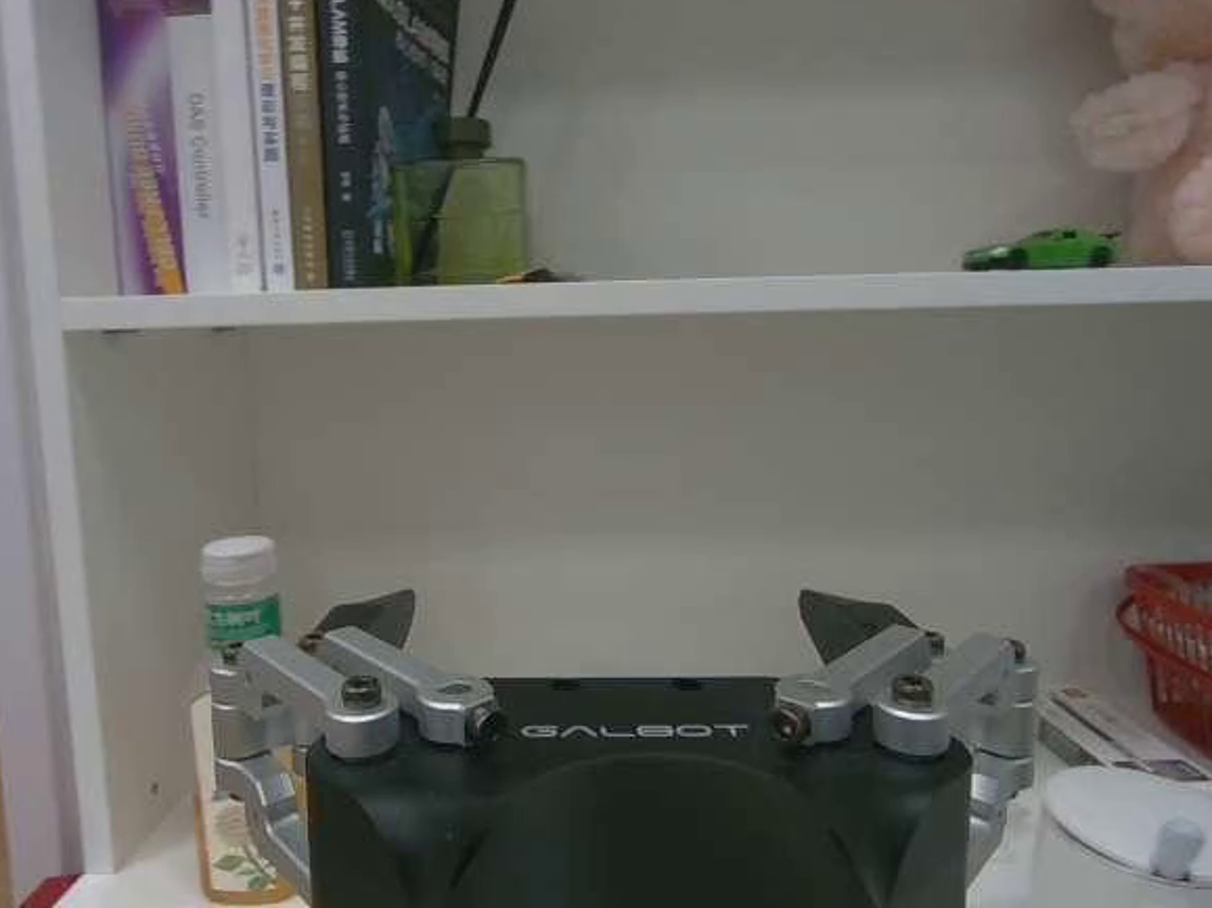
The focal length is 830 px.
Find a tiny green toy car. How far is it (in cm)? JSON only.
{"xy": [1039, 250], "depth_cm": 44.5}
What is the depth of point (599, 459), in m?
0.692
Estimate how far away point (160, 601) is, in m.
0.553
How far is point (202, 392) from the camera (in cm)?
61.6
